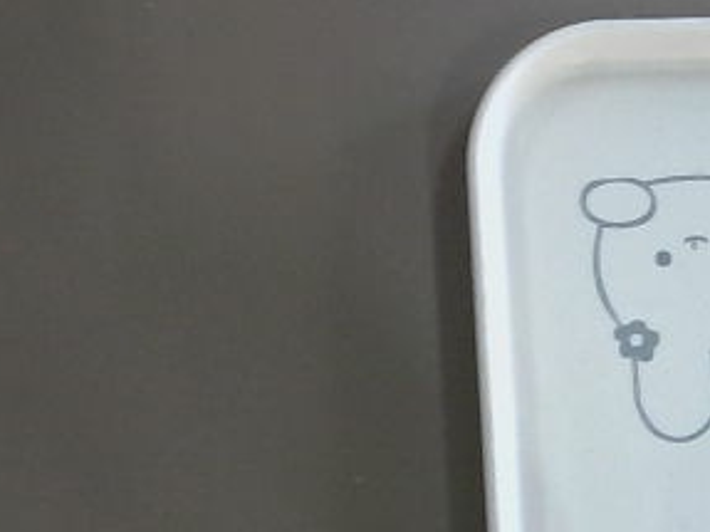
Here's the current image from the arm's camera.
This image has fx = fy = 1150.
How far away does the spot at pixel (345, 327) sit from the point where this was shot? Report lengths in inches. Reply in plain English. It's 10.4 inches away.
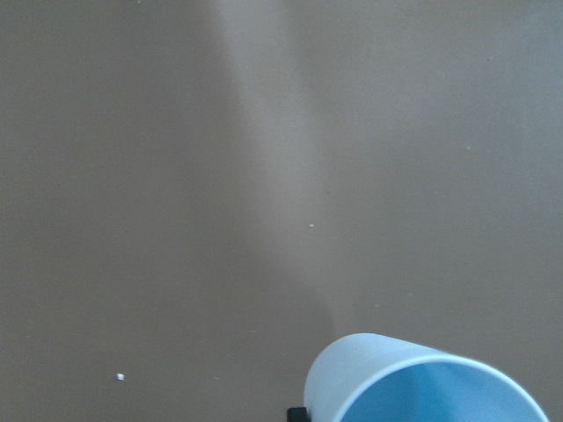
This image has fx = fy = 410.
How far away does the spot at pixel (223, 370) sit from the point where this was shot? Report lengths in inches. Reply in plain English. It's 9.0 inches away.
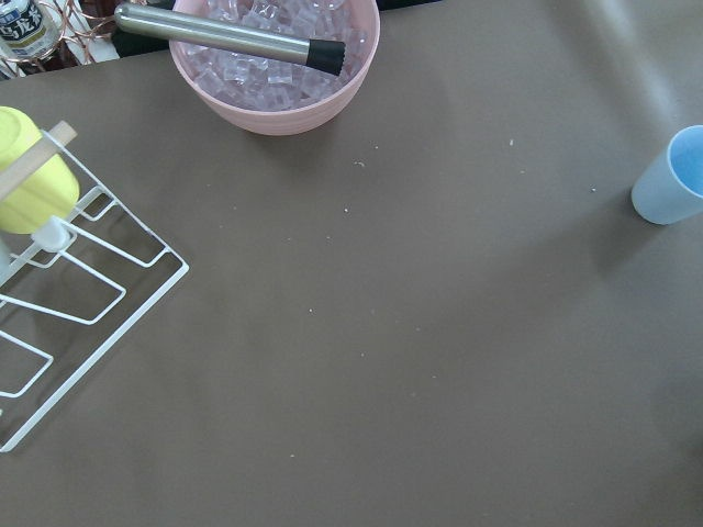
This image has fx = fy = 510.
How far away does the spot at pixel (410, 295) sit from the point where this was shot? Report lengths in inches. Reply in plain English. It's 19.7 inches away.
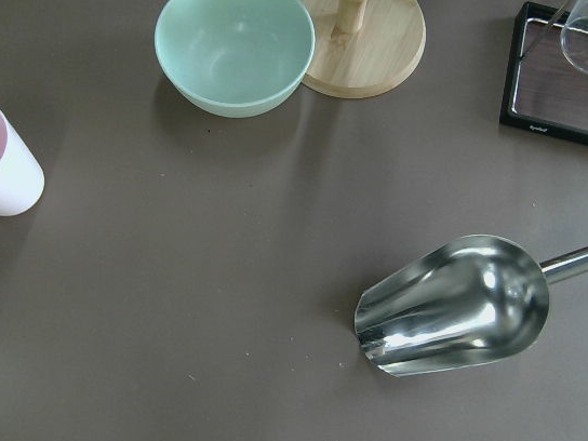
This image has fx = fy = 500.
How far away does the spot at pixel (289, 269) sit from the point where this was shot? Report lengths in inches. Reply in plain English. It's 16.7 inches away.
